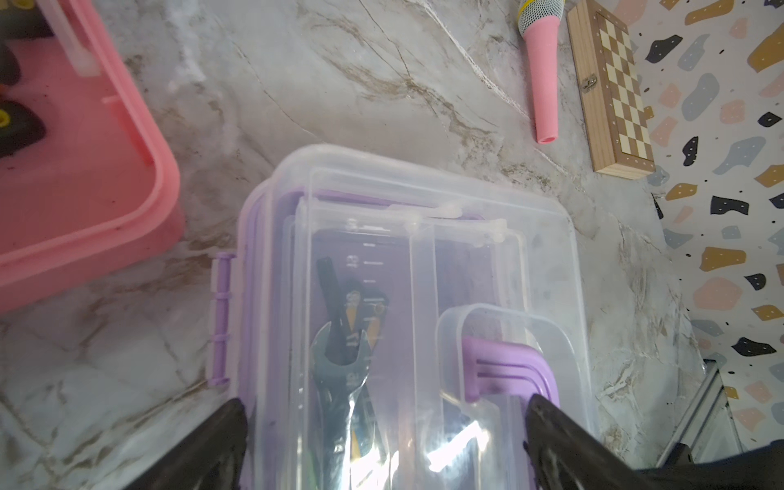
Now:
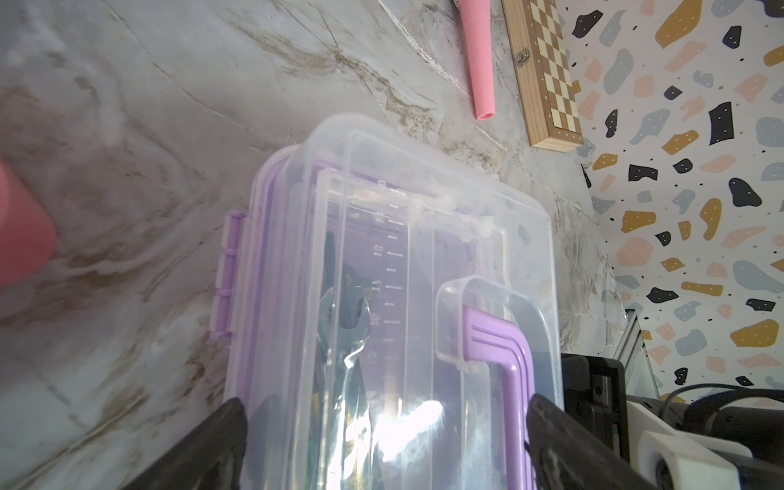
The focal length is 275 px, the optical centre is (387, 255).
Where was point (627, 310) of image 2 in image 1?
[706, 360]
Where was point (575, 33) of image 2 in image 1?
[649, 58]
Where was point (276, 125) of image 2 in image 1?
[352, 142]
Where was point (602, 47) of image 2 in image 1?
[680, 72]
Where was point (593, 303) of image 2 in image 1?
[662, 346]
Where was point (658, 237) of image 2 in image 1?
[748, 279]
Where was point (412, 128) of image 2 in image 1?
[473, 149]
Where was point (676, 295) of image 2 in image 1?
[773, 350]
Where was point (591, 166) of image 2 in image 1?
[663, 196]
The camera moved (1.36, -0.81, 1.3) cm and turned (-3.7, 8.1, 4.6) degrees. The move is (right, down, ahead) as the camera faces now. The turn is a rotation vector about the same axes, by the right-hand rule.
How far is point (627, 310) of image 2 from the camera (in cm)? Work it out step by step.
In image 1: (706, 360)
Lens distortion: small
Corrected for the turn = (706, 360) rotated by (3.7, -8.1, -4.6) degrees = (628, 307)
Disparity in y = 307 - 310 = -3 px, too small to triangulate
Estimated depth ≈ 58.9 cm
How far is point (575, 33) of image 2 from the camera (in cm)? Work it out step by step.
In image 1: (649, 58)
Lens distortion: small, but non-square pixels can throw off triangulation
Estimated depth ≈ 51.0 cm
